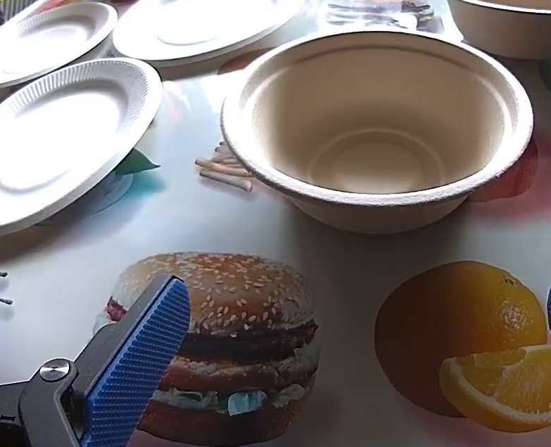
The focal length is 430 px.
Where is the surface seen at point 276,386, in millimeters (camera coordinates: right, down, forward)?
(-2, 58, 146)

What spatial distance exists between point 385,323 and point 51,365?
0.377ft

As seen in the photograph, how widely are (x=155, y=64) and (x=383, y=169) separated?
0.639ft

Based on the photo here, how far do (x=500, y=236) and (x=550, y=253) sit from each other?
0.93 inches

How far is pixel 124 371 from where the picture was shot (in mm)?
85

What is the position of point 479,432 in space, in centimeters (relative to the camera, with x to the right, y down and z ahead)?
(6.2, 7.3, 12.0)

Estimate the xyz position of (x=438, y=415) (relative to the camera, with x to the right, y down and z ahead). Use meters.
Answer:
(0.050, 0.066, 0.128)

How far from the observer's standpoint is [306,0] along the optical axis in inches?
14.02

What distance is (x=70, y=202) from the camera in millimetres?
212

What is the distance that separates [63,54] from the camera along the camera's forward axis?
36.6 centimetres

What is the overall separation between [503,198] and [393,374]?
9.9 cm

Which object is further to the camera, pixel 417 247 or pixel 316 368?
pixel 417 247

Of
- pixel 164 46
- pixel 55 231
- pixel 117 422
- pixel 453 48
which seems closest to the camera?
pixel 117 422

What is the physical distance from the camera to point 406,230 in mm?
179

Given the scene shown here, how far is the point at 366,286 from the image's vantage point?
166mm

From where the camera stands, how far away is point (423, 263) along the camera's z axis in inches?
6.60

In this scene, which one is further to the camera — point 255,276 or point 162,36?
point 162,36

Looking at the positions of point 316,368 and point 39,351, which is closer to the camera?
point 316,368

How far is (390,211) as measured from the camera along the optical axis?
0.139m

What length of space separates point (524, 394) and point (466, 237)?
0.073 meters

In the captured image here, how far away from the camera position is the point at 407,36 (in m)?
0.204

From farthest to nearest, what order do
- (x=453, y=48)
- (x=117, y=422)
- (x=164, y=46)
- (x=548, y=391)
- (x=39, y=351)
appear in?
(x=164, y=46) > (x=453, y=48) > (x=39, y=351) > (x=548, y=391) > (x=117, y=422)

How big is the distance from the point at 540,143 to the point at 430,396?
151mm
